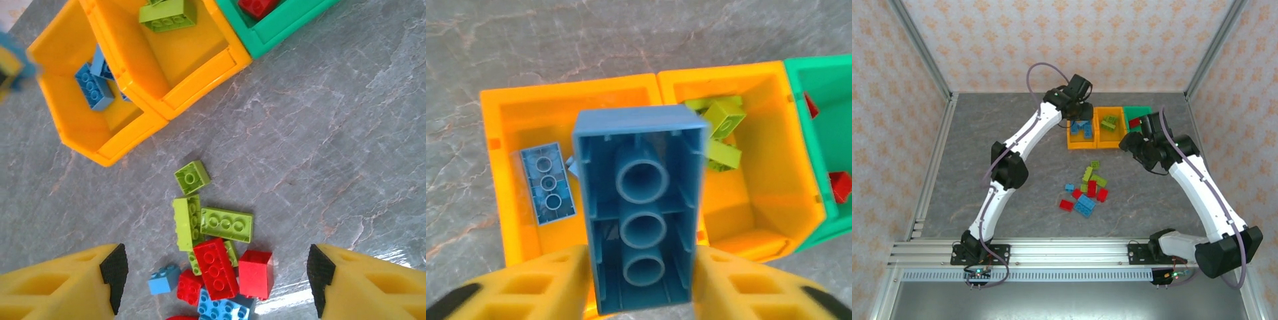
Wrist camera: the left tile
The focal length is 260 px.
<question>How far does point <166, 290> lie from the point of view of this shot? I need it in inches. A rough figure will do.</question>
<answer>Approximately 13 inches.</answer>
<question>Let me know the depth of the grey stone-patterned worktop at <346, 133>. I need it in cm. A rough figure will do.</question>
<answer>Approximately 26 centimeters.</answer>
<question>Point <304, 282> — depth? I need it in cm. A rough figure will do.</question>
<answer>Approximately 29 centimeters.</answer>
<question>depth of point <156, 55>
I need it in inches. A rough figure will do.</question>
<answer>Approximately 14 inches.</answer>
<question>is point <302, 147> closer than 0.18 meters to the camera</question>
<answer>Nope.</answer>
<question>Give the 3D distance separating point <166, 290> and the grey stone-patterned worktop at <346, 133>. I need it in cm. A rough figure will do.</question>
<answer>Approximately 28 centimeters.</answer>
